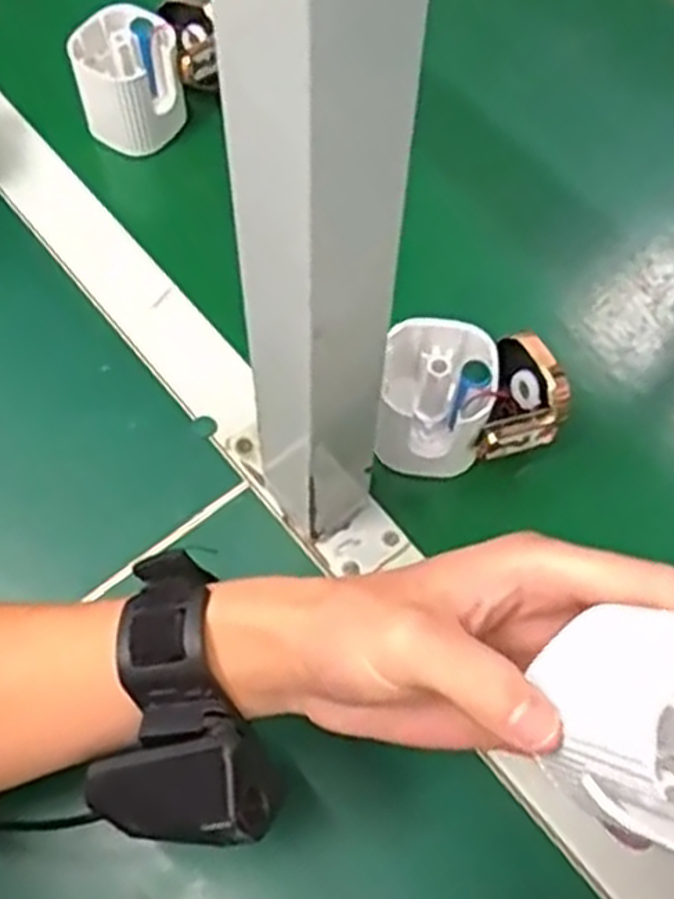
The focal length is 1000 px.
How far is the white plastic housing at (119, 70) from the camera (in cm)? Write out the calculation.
Edges: (110, 4), (151, 154)
Actual size ≈ 9.3 cm
Size in the image = √((151 - 110)² + (154 - 4)²) = 156 px
Distance from the camera = focal length · actual size / size in the image = 1000 · 9.3 / 156 = 59.6 cm
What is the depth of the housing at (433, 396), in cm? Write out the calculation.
Edges: (436, 317), (436, 478)
Actual size ≈ 7.9 cm
Size in the image = 478 - 317 = 161 px
Distance from the camera = focal length · actual size / size in the image = 1000 · 7.9 / 161 = 49.1 cm
